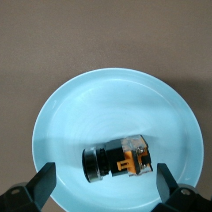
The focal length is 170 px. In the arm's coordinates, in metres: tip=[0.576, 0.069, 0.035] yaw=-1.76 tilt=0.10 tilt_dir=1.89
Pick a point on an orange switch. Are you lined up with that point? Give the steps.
Orange switch: at (116, 158)
Going straight down, the gripper lands at: (107, 168)
Offset right in the image ~ 0.009 m
Offset up in the image ~ 0.012 m
Image right, in the arm's axes = (cos(yaw), sin(yaw)) = (cos(-1.76), sin(-1.76)) = (-0.188, -0.982)
Image up, in the arm's axes = (-sin(yaw), cos(yaw)) = (0.982, -0.188)
Move = offset right * image right + offset up * image up = 0.009 * (-0.188, -0.982) + 0.012 * (0.982, -0.188) = (0.010, -0.011) m
New position = tip + move = (0.576, 0.069) + (0.010, -0.011) = (0.586, 0.058) m
Distance to move = sqrt(0.010**2 + (-0.011)**2) = 0.015 m
Lined up (within 0.02 m)? 0.015 < 0.02, so yes
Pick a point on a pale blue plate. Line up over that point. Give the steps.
Pale blue plate: at (106, 92)
Going straight down, the gripper lands at: (107, 168)
Offset right in the image ~ -0.003 m
Offset up in the image ~ 0.076 m
Image right, in the arm's axes = (cos(yaw), sin(yaw)) = (cos(-1.76), sin(-1.76)) = (-0.188, -0.982)
Image up, in the arm's axes = (-sin(yaw), cos(yaw)) = (0.982, -0.188)
Move = offset right * image right + offset up * image up = -0.003 * (-0.188, -0.982) + 0.076 * (0.982, -0.188) = (0.075, -0.011) m
New position = tip + move = (0.576, 0.069) + (0.075, -0.011) = (0.651, 0.058) m
Distance to move = sqrt(0.075**2 + (-0.011)**2) = 0.076 m
Lined up to begin with (within 0.02 m)? 0.076 >= 0.02, so no
